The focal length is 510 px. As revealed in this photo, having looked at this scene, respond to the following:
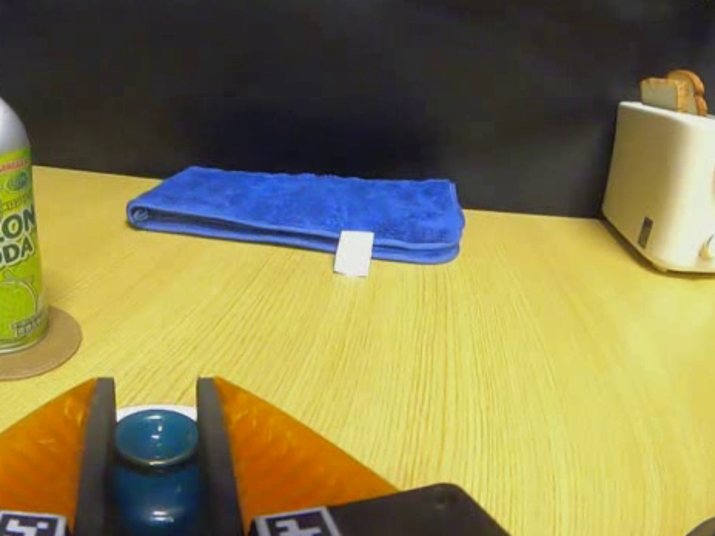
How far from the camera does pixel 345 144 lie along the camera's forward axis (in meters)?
0.59

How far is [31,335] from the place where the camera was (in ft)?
0.83

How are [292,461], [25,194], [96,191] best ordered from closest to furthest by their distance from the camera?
[292,461] → [25,194] → [96,191]

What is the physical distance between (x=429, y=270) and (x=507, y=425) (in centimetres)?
21.8

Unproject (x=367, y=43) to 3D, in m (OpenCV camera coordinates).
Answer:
(0.027, -0.274, 0.508)

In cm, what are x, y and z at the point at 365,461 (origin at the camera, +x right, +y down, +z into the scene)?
(1.3, 10.5, 22.7)

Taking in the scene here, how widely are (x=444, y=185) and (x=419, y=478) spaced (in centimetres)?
44.4

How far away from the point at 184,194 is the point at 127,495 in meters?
0.48

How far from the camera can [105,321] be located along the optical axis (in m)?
0.31

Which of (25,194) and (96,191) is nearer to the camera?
(25,194)

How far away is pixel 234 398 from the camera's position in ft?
0.45

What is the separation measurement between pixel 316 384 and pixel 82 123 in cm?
56.0

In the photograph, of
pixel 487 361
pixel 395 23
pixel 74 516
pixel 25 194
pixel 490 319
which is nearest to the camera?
pixel 74 516

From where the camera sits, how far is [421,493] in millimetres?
88

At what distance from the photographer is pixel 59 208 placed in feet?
1.67

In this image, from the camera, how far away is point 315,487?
0.322ft

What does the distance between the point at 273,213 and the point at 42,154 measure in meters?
0.42

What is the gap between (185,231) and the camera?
479 millimetres

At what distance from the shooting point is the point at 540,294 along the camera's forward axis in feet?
1.34

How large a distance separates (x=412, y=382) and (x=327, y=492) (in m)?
0.20

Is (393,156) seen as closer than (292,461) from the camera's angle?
No

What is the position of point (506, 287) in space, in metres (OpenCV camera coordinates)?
(0.132, 0.023, 0.422)
